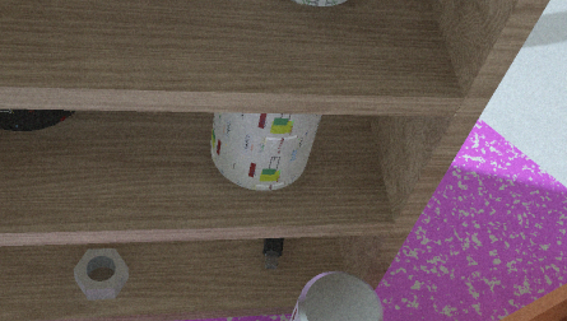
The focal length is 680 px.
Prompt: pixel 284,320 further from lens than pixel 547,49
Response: No.

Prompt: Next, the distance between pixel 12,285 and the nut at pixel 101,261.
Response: 74mm.

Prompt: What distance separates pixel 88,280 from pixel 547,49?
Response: 1845mm.

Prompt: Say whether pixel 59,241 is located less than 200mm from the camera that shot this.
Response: No.

